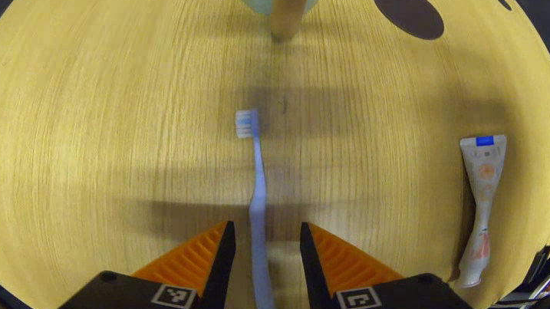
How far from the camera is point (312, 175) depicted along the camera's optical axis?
0.166 meters

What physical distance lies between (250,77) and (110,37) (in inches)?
5.65

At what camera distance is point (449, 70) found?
0.192 meters

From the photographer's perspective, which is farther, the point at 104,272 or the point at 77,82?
the point at 77,82

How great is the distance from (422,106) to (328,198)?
121mm

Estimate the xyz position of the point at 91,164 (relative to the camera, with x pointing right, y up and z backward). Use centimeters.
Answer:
(-13.9, -1.4, -15.0)

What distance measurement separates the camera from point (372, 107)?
0.578 ft

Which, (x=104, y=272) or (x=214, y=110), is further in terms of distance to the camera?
(x=214, y=110)

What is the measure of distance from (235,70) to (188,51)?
4.4 centimetres

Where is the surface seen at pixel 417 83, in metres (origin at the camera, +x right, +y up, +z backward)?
(0.129, 0.068, -0.184)

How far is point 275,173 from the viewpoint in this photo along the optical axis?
0.164 metres

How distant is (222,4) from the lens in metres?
0.175

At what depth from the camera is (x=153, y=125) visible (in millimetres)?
159

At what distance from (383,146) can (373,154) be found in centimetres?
1.2

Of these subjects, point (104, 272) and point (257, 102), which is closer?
point (104, 272)

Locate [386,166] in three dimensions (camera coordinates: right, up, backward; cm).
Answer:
(8.3, -1.2, -17.2)

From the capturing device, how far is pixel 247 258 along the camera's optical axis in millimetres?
155

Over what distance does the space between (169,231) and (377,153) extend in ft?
0.529

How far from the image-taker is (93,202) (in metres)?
0.147

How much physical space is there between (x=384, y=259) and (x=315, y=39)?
0.688 ft

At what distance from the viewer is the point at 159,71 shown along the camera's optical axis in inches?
6.42
